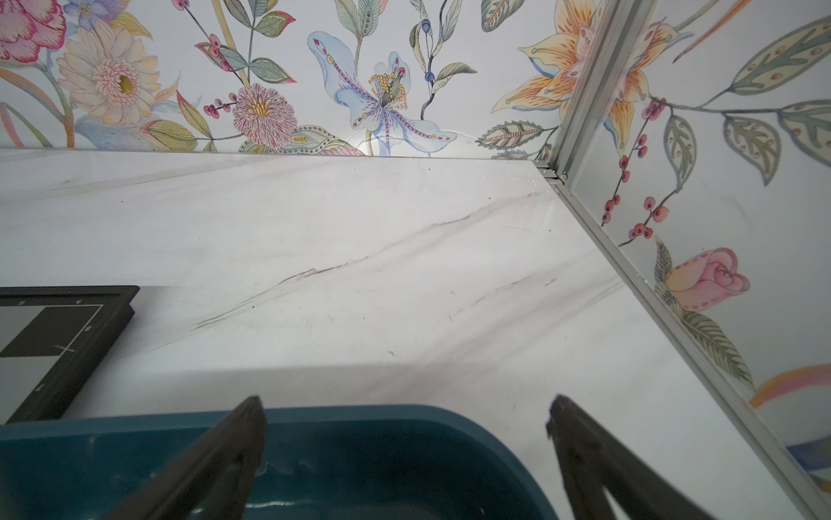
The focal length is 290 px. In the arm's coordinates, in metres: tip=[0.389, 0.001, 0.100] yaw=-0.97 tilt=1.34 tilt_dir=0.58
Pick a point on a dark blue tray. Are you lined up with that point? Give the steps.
Dark blue tray: at (368, 463)
Where the gripper would land if lowered vertically: (395, 470)
Offset right in the picture ≈ -0.013 m
Offset up in the picture ≈ 0.003 m
Picture right, in the arm's axes = (cos(yaw), sin(yaw)) = (cos(-0.97), sin(-0.97)) = (0.565, -0.825)
Picture up, in the arm's axes = (-sin(yaw), cos(yaw)) = (0.825, 0.565)
Move = offset right × picture right + offset up × picture up = -0.013 × (0.565, -0.825) + 0.003 × (0.825, 0.565) = (-0.005, 0.012) m
Goal = tip + move = (0.389, 0.001) + (-0.005, 0.012) = (0.384, 0.013) m
Length of the move = √((-0.005)² + 0.012²) = 0.013 m
Lined up (within 0.02 m)? 0.013 < 0.02, so yes
